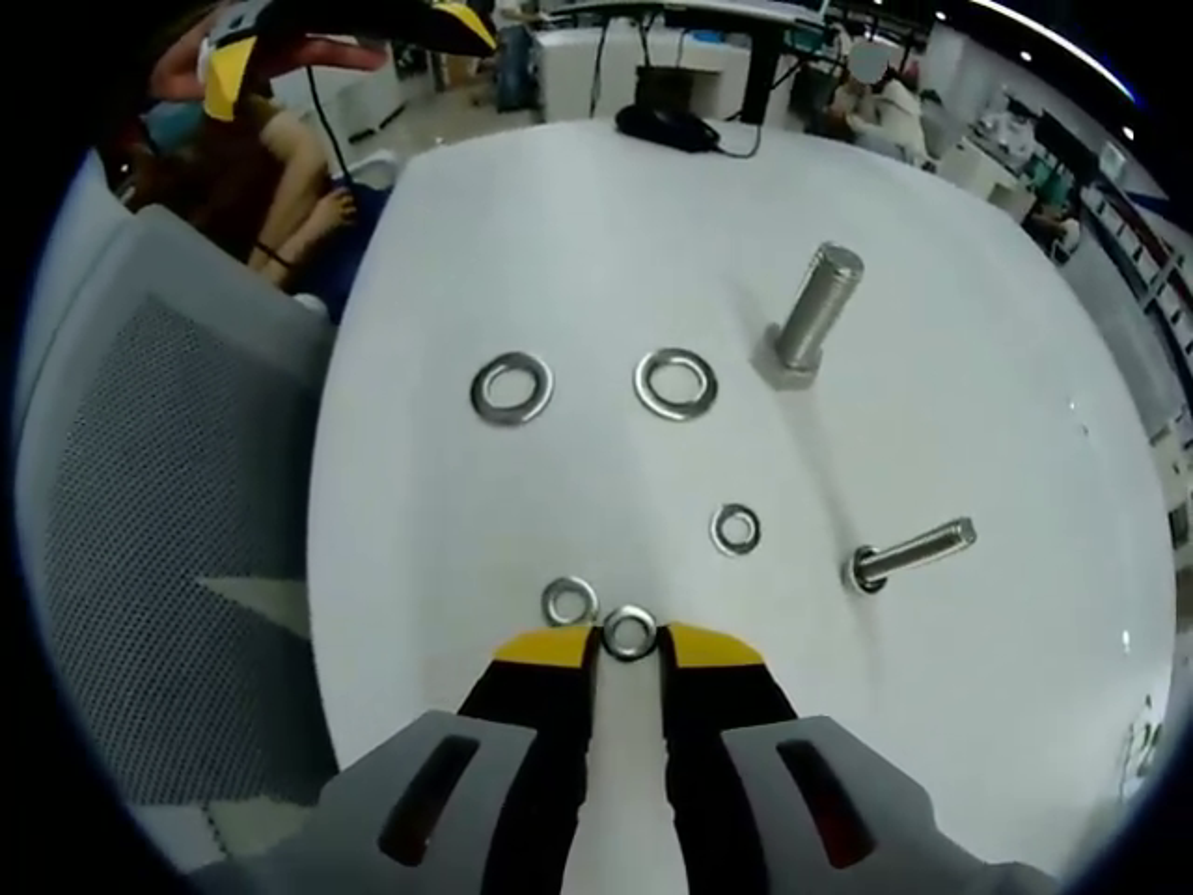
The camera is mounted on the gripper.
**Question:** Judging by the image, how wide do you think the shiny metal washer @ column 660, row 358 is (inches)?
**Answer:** about 1.4 in

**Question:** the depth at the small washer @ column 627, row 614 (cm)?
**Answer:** about 12.5 cm

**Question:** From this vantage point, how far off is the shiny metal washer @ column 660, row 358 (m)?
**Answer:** about 0.170 m

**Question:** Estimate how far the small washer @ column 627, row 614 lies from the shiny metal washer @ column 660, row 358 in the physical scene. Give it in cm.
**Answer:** about 10.7 cm

